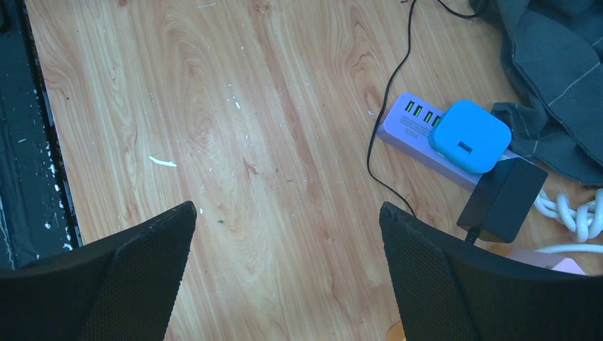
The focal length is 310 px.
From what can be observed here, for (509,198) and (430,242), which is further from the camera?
(509,198)

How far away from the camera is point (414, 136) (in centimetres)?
31.1

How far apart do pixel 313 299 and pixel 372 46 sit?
0.958 ft

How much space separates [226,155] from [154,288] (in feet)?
0.811

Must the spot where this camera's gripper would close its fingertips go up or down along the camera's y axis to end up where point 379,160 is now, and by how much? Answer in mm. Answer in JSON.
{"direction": "up", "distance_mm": 29}

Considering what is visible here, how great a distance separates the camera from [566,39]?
0.291 meters

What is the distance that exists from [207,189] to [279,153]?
0.296 ft

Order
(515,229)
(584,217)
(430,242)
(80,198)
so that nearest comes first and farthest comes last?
(430,242) → (515,229) → (584,217) → (80,198)

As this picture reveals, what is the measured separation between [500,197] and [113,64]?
1.419ft

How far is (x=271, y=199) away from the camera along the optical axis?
33.8cm

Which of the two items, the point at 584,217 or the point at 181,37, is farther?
the point at 181,37

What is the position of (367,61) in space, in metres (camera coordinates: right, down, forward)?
(0.080, -0.124, 0.354)

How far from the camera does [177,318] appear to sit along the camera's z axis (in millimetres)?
325

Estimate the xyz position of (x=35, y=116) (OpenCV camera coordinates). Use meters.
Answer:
(-0.309, -0.061, 0.355)

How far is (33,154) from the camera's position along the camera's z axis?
13.78 inches

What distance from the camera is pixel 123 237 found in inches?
3.80

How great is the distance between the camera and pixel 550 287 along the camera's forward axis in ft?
0.157

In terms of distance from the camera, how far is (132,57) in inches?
14.24

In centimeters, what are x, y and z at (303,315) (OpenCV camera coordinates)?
(0.5, 15.5, 32.3)

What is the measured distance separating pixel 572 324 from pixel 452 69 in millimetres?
358

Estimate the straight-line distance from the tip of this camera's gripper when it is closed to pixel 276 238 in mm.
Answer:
193

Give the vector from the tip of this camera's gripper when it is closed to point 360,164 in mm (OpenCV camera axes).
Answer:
(74, -24, 191)

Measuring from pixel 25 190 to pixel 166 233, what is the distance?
347 mm

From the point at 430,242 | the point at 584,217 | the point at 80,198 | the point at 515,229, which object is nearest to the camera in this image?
the point at 430,242

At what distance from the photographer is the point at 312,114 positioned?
1.143ft

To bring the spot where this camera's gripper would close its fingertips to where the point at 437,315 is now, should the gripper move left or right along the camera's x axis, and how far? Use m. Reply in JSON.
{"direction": "right", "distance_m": 0.046}
